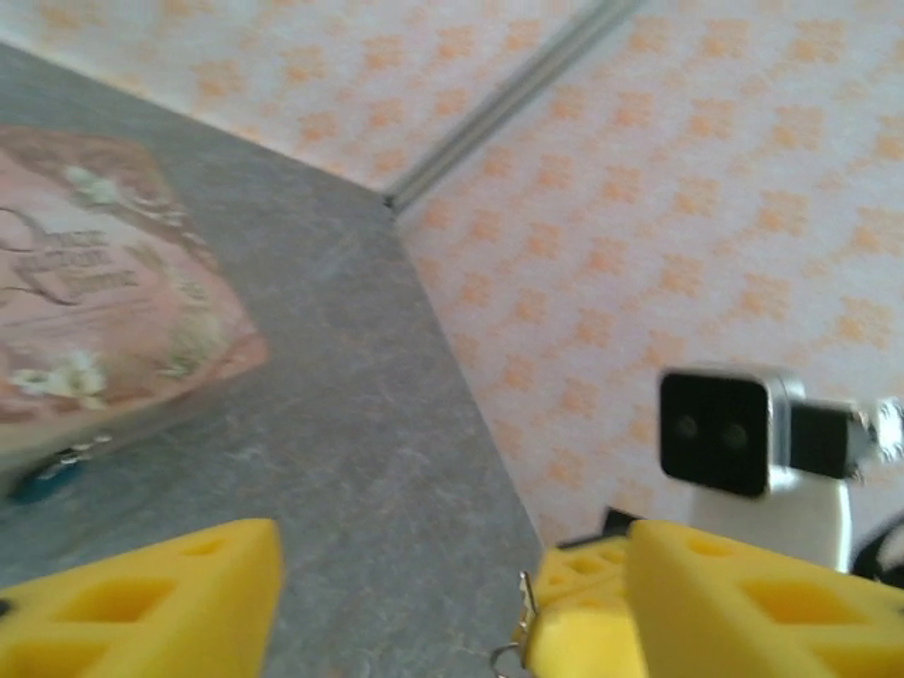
1. Find a pink tin. Give the pixel, then the depth in millimetres.
(99, 297), 292 millimetres
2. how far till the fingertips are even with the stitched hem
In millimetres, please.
I don't see any stitched hem in this image.
